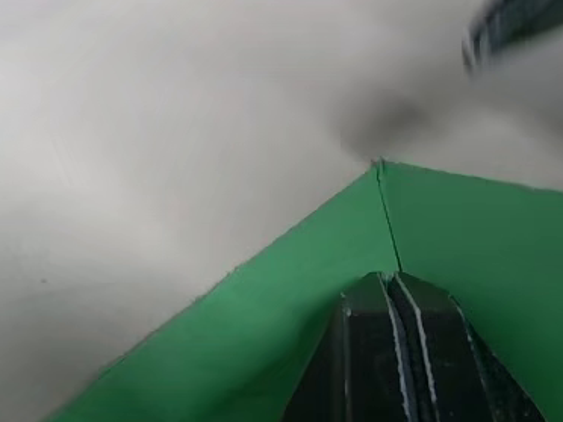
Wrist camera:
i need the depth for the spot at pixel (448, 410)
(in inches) Looks like 2.4in.
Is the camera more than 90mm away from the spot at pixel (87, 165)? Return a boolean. true
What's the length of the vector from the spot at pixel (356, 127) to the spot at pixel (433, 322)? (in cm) Close to 6.4cm.
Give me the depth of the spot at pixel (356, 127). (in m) I'd say 0.132m.
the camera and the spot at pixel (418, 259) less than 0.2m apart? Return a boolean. true
